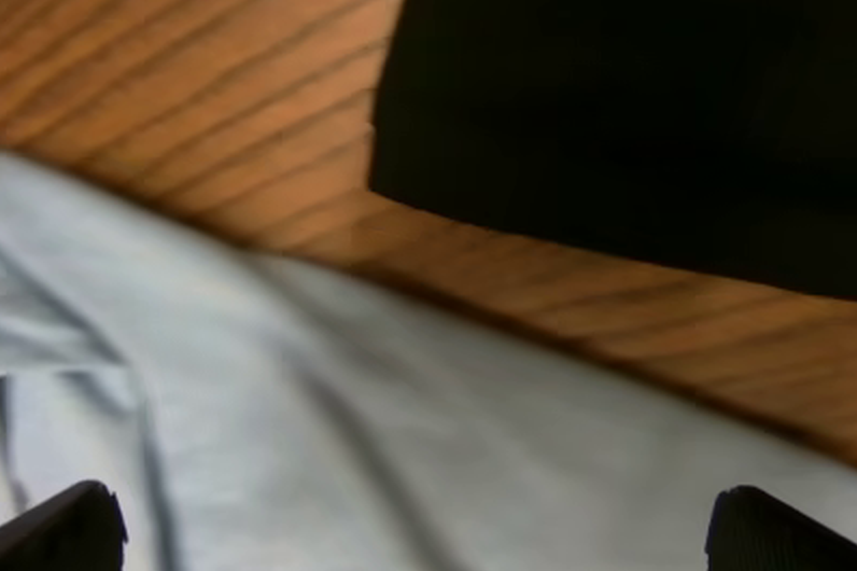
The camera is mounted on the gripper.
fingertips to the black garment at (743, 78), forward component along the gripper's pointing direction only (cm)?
7.9 cm
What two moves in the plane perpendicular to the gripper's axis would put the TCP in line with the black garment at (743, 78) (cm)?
Right by 6.9 cm / up by 4.6 cm
